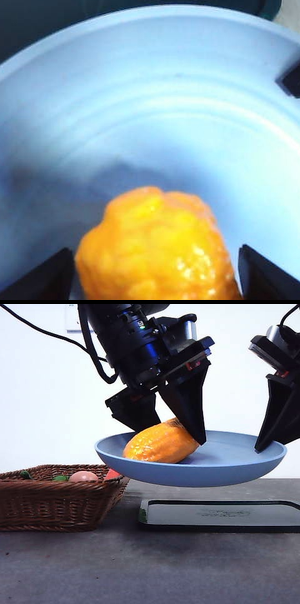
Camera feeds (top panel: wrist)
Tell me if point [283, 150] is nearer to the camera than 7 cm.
Nope
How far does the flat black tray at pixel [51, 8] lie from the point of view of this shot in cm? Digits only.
24.6
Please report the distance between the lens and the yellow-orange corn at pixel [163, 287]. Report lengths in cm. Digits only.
9.8
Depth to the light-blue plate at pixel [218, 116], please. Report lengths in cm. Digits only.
15.0
